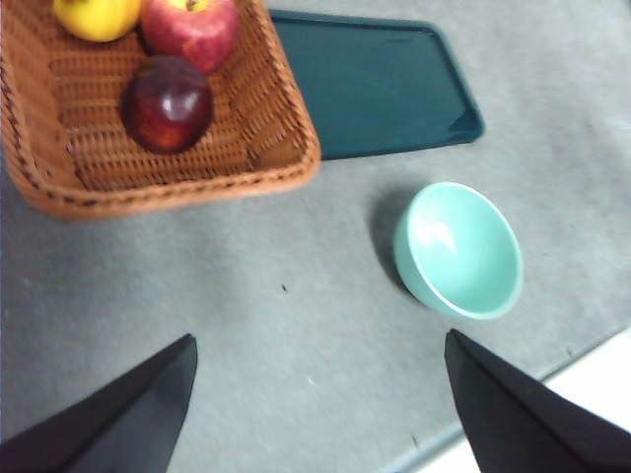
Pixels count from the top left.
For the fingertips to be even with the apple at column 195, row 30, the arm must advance 243 millimeters.
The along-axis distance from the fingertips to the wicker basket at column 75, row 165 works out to 202 millimeters.
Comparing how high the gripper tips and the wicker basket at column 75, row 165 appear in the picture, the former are lower.
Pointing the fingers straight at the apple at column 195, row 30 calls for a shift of 91 millimeters left and 97 millimeters up.
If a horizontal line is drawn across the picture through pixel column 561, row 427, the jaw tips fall above it.
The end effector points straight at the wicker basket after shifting 171 millimeters left and 9 millimeters up.
